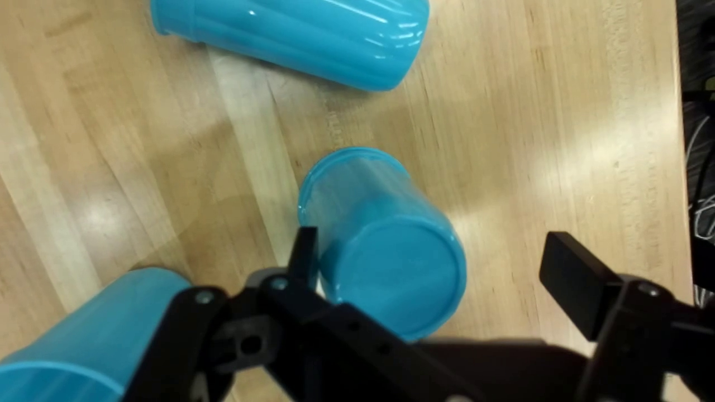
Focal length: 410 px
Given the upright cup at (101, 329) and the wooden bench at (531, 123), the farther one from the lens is the wooden bench.
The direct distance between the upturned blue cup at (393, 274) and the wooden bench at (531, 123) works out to 7.2 inches.
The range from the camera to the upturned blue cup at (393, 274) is 5.6 inches.
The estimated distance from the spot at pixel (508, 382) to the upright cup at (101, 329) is 6.0 inches.
